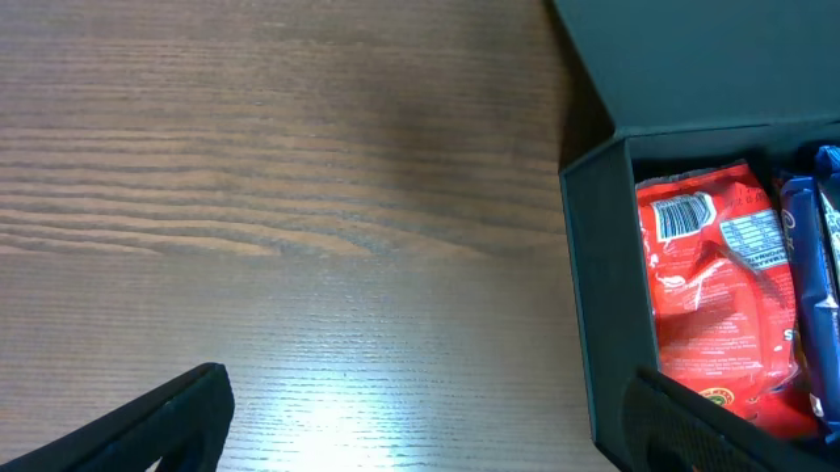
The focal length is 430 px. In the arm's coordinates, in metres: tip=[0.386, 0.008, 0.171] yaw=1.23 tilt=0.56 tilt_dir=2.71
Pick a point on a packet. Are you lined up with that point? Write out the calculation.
Packet: at (715, 257)
Spot straight below the gripper: (405, 319)
Gap right in the picture ≈ 0.162 m
Gap up in the picture ≈ 0.037 m
Picture right, in the arm's axes = (cos(yaw), sin(yaw)) = (cos(1.23), sin(1.23)) = (0.334, 0.942)
Picture up, in the arm's axes = (-sin(yaw), cos(yaw)) = (-0.942, 0.334)
Move = gap right × picture right + gap up × picture up = 0.162 × (0.334, 0.942) + 0.037 × (-0.942, 0.334) = (0.019, 0.165) m
Goal = tip + move = (0.386, 0.008) + (0.019, 0.165) = (0.405, 0.173) m
Distance to move = √(0.019² + 0.165²) = 0.166 m
Lined up (within 0.02 m)? 0.166 ≥ 0.02, so no
